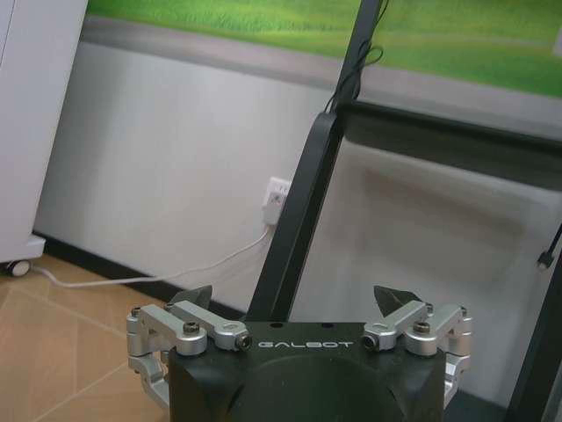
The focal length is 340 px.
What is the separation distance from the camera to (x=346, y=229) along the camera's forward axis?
0.880 meters

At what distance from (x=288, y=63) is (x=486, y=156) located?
546mm

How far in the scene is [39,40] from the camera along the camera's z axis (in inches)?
29.42

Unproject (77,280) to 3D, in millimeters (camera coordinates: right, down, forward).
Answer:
(-568, 190, 977)

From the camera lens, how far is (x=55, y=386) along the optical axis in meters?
0.555

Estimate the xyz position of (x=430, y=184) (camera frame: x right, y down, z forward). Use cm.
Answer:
(37.4, -7.2, 82.9)

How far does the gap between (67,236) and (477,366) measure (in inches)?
47.60

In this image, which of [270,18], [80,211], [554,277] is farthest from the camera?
[80,211]

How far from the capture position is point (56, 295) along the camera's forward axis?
851 mm

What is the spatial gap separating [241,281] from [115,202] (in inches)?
18.24

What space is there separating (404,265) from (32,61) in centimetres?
96.9

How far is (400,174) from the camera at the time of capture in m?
0.846

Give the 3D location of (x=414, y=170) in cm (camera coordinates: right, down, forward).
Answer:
(33.7, -10.5, 83.8)

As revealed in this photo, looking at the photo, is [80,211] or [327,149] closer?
[327,149]

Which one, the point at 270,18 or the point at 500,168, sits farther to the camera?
the point at 270,18

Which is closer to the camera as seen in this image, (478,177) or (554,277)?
(554,277)

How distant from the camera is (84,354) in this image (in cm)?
65.6

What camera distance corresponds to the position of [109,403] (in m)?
0.552

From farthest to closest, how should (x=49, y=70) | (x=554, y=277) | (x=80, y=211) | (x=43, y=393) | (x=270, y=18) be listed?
(x=80, y=211), (x=270, y=18), (x=49, y=70), (x=554, y=277), (x=43, y=393)

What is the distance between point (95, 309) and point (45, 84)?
0.544 metres

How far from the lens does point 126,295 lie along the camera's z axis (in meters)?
0.966

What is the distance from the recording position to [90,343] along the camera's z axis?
27.58 inches

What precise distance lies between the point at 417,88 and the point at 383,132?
0.277 metres
